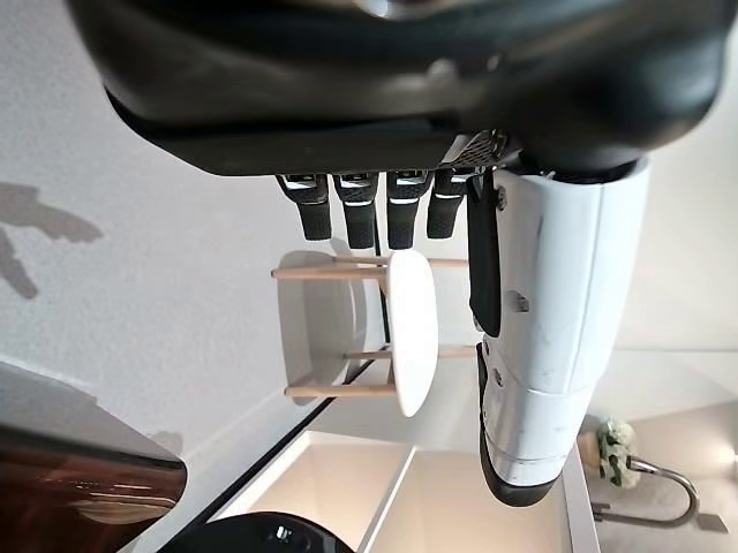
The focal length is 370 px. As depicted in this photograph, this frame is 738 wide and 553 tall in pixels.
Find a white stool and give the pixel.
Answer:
(408, 333)

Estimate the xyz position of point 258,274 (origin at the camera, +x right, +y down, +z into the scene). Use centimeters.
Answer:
(-30.0, 0.9, 93.5)

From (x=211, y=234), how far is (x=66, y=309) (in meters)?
0.30

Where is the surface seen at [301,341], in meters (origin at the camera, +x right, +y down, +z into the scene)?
(-0.224, 0.206, 1.084)

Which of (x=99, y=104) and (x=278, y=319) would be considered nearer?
(x=99, y=104)

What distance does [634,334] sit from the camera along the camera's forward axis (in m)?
1.13

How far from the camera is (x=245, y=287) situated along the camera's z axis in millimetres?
889

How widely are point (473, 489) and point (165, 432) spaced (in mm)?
597

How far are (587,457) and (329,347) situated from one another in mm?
833

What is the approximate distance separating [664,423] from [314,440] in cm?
104.7

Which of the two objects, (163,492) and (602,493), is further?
(602,493)

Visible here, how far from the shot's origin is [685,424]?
1.10 meters

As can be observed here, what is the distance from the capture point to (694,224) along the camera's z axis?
103.2 cm

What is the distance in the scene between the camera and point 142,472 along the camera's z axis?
0.34 metres

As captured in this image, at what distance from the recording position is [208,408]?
0.78m

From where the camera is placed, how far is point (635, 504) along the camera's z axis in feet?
3.17

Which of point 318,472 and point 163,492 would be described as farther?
point 318,472

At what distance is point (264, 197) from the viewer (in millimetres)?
970
